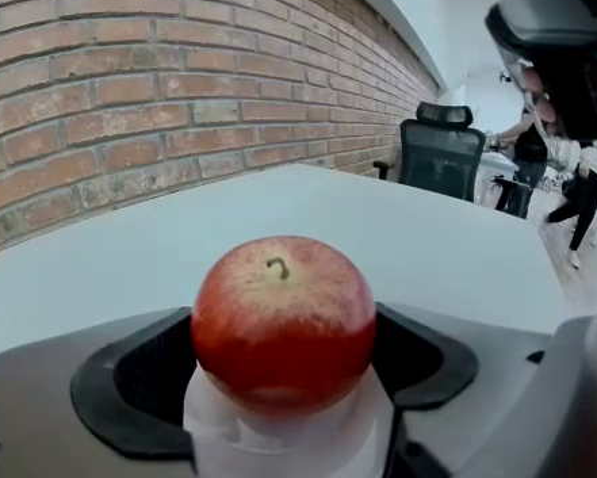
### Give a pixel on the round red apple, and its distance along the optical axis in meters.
(283, 312), 0.072 m

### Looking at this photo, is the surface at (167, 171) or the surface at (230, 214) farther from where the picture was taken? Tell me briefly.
The surface at (167, 171).

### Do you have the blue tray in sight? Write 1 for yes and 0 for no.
0

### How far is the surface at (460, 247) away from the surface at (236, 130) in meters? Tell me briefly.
About 0.475 m, straight-line.

